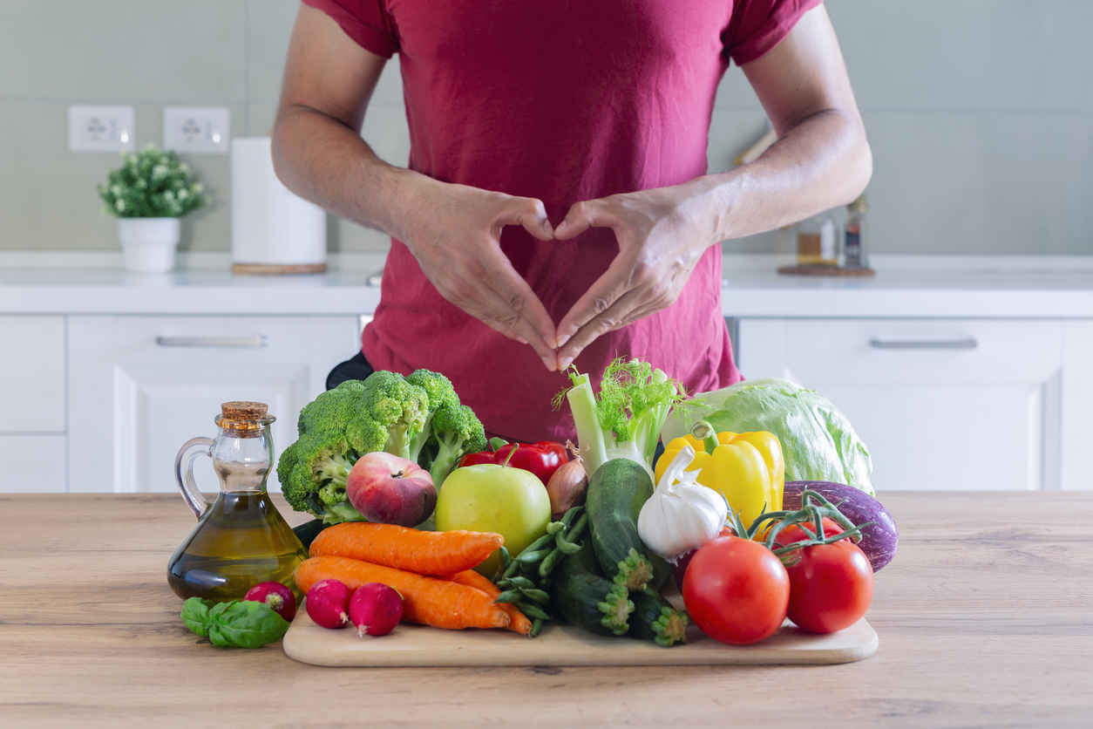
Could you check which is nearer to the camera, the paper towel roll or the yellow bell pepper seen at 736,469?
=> yellow bell pepper
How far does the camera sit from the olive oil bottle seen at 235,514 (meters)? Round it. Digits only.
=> 1.05
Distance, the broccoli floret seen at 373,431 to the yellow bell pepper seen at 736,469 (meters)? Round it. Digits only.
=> 0.27
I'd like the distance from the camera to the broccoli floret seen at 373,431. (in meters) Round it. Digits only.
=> 1.11
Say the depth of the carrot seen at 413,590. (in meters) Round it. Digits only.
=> 1.01
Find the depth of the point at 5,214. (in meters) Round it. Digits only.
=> 2.76
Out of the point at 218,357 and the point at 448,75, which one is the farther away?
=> point at 218,357
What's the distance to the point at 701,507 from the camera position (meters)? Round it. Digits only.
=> 0.99
